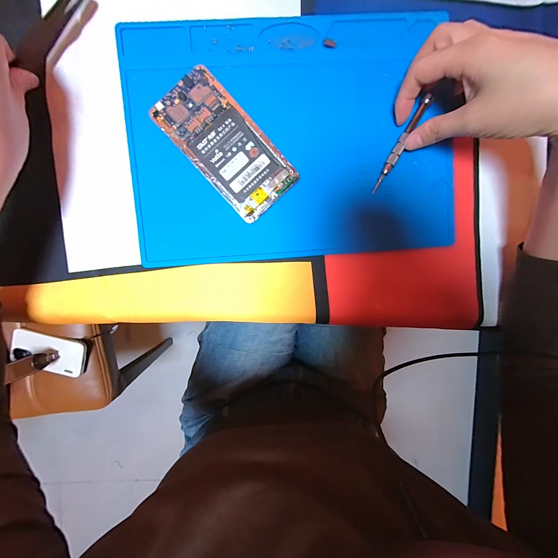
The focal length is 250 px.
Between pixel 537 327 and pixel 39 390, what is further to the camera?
pixel 39 390

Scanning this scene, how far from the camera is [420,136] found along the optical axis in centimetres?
23.4

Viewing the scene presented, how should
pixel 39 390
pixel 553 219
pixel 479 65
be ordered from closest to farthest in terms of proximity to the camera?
pixel 479 65
pixel 553 219
pixel 39 390

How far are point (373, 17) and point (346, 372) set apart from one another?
465 millimetres

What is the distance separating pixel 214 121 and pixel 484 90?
0.22 m

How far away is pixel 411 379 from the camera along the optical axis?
1027mm

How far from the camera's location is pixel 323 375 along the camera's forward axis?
1.410ft

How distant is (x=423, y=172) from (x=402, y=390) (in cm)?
107.2

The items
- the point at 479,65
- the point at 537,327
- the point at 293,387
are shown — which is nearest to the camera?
the point at 479,65

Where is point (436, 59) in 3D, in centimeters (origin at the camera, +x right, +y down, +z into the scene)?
(12.4, -17.3, 19.8)

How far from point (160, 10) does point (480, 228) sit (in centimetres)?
38.6

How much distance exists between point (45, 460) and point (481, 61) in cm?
162.4

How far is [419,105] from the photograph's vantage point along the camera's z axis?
0.816 feet

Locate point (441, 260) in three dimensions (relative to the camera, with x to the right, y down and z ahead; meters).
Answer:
(0.173, -0.019, 0.268)

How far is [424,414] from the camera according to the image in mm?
999

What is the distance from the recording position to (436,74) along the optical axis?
20.3cm

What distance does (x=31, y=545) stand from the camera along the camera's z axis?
15.8 centimetres

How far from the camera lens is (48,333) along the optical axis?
53.9 cm

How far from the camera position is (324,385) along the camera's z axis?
0.41 meters

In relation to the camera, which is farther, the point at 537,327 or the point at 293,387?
the point at 293,387

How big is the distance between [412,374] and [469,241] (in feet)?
3.06

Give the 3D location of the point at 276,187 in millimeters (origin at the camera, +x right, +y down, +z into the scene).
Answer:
(-2, -90, 249)
